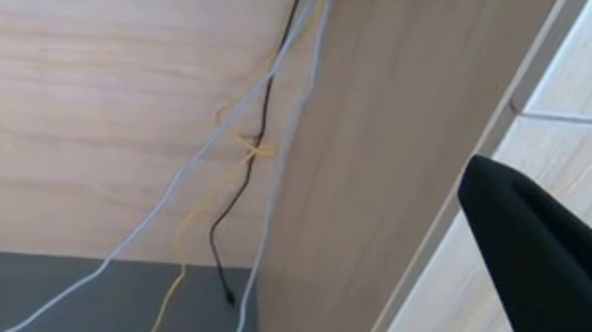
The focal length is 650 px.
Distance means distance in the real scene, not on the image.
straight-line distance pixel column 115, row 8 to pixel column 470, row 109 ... 505 mm
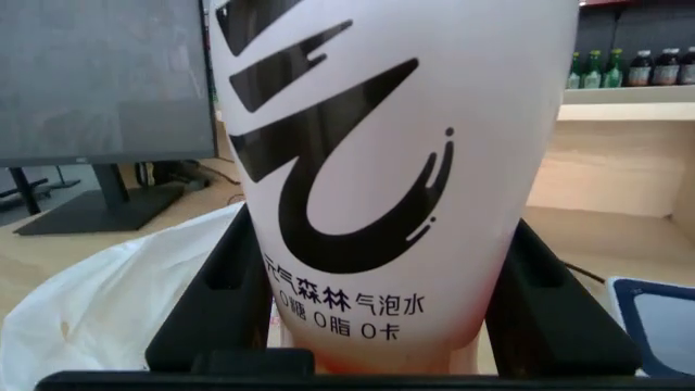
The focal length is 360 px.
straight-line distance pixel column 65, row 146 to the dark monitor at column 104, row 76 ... 138 mm
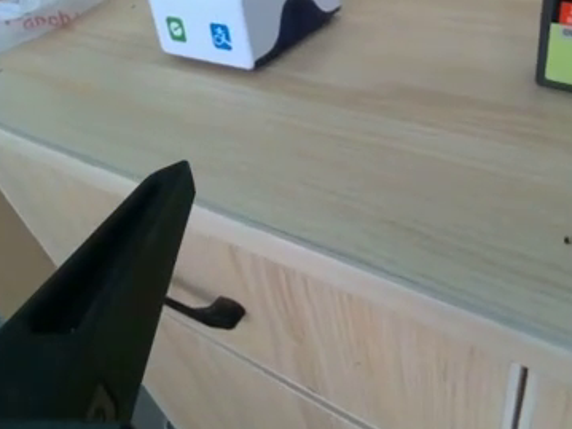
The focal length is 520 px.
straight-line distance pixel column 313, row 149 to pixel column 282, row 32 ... 118 mm
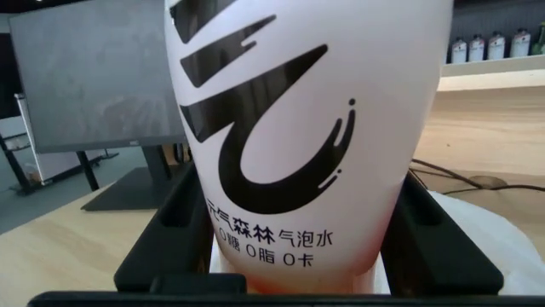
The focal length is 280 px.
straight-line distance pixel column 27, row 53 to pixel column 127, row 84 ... 223 mm
